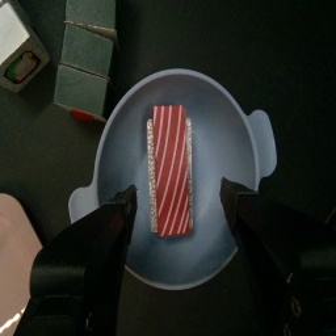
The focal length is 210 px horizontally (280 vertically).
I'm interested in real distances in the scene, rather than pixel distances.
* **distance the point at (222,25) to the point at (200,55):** 3.0 cm.
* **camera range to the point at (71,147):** 16.9 cm.
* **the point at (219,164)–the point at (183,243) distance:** 5.9 cm.
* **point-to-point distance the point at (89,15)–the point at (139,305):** 17.7 cm.
